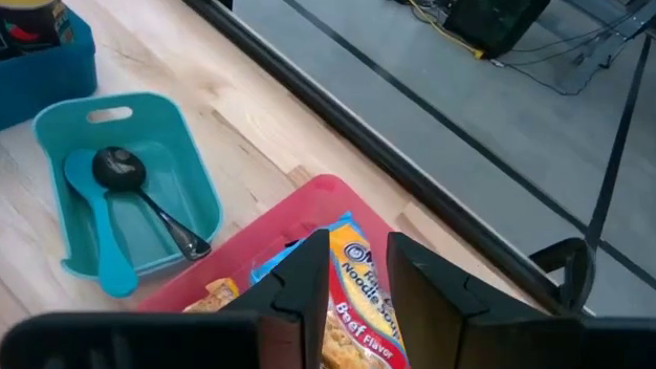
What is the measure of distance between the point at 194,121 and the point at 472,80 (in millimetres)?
2388

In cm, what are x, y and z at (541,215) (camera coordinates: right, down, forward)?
(114.4, 16.6, 181.0)

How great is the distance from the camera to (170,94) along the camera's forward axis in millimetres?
379

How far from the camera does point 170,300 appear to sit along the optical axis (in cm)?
24.1

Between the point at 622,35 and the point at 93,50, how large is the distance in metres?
3.20

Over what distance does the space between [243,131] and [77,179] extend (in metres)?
0.16

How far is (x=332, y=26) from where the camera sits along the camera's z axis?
7.373 feet

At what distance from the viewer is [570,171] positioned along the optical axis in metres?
2.11

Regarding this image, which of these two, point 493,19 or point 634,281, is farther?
point 493,19

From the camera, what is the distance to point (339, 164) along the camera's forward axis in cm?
39.6

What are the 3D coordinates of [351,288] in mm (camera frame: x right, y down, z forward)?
(18, 80, 259)

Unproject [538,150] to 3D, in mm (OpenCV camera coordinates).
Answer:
(1323, -214, 2128)

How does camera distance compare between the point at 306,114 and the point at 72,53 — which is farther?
the point at 306,114

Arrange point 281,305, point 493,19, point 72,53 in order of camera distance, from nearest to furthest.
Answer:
point 281,305, point 72,53, point 493,19

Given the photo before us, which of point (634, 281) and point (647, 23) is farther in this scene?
point (647, 23)

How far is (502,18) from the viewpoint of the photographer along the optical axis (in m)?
2.37

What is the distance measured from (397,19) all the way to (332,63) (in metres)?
0.89

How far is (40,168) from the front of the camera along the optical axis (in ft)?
0.96

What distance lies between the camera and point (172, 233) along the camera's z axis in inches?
9.57

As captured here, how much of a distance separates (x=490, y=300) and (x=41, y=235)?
32.8 cm

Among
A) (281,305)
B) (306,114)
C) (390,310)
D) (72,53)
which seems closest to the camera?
(281,305)

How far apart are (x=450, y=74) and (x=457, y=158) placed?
0.76m

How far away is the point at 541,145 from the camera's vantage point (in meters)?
2.17
